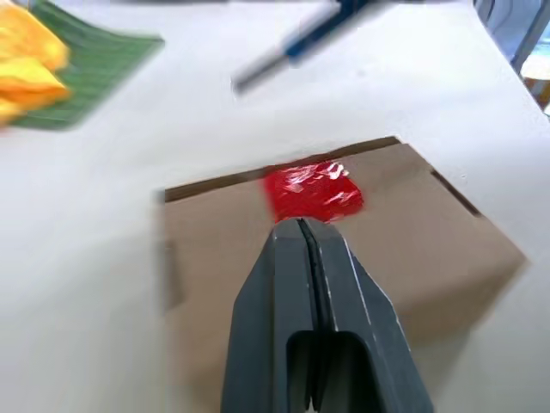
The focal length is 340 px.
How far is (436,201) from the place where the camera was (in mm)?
179

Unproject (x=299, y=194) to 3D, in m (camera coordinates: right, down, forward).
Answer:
(0.013, -0.007, 0.185)

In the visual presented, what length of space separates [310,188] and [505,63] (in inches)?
16.40

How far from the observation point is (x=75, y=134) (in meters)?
0.38

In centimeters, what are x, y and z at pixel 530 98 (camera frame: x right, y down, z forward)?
(28.9, -12.3, 37.7)

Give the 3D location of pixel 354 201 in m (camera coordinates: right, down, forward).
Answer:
(0.041, -0.003, 0.173)

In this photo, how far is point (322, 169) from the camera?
0.648 feet

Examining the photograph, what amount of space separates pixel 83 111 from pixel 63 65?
120 millimetres

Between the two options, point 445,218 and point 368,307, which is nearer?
point 368,307

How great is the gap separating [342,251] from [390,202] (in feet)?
0.38

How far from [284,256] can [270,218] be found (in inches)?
4.23

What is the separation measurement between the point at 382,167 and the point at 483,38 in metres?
0.45

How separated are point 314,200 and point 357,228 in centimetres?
2.8

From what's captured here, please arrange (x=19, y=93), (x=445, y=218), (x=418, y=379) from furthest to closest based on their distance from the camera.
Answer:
(x=19, y=93) → (x=445, y=218) → (x=418, y=379)

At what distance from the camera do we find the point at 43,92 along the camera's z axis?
1.316 feet

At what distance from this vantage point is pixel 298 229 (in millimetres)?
81

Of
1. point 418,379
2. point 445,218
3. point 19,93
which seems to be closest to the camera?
point 418,379

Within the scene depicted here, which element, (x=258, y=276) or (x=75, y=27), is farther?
(x=75, y=27)

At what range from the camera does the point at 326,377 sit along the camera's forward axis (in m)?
0.06

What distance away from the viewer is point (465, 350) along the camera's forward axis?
186mm

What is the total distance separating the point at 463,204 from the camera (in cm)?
17.5

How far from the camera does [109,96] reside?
43.0cm

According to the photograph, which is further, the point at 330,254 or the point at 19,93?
the point at 19,93
